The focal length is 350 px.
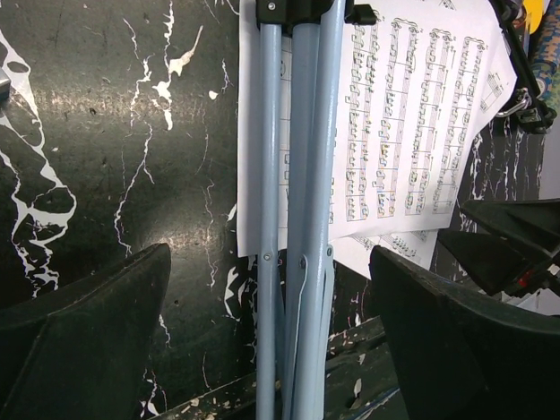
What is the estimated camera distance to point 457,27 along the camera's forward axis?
14.08 inches

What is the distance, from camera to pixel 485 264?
378mm

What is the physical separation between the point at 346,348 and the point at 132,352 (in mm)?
261

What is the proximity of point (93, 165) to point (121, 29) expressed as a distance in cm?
7.2

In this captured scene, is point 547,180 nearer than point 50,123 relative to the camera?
No

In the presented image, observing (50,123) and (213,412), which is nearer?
(50,123)

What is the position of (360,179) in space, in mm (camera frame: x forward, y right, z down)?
(306, 70, -26)

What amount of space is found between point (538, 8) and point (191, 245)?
0.52 meters

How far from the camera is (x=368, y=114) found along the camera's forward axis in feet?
0.99

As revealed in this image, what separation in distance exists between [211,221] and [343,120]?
0.455 feet

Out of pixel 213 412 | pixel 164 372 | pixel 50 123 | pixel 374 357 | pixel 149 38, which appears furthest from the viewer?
pixel 374 357

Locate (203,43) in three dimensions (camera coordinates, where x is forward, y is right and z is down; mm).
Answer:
(206, -45, -99)

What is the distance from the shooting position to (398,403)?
1.280 feet

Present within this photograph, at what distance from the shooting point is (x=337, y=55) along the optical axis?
199 mm

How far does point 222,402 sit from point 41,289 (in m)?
0.16

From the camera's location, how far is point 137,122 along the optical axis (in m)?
0.19

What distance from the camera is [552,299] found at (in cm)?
64.9

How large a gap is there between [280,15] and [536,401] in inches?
8.53

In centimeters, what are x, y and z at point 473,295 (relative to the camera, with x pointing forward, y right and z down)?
(9.0, 5.0, 2.2)

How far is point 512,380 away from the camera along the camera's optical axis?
6.3cm

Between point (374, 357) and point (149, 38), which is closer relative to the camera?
point (149, 38)

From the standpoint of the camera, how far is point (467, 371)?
3.02 inches

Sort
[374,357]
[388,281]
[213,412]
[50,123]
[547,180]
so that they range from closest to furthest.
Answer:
[388,281] → [50,123] → [213,412] → [374,357] → [547,180]
